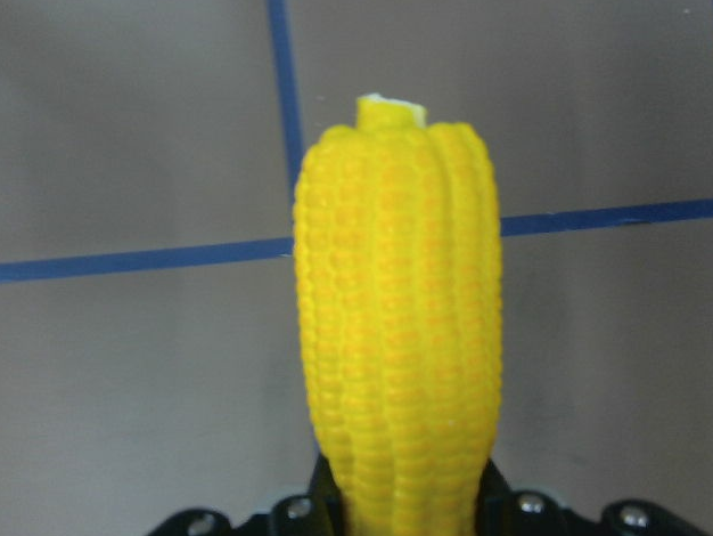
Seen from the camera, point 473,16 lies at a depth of 11.9 inches.
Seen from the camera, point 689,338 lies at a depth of 11.8 inches.
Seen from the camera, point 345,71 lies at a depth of 11.8 inches.
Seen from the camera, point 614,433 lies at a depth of 11.7 inches.
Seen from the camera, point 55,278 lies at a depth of 11.8 inches.
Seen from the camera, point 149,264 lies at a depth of 11.8 inches.
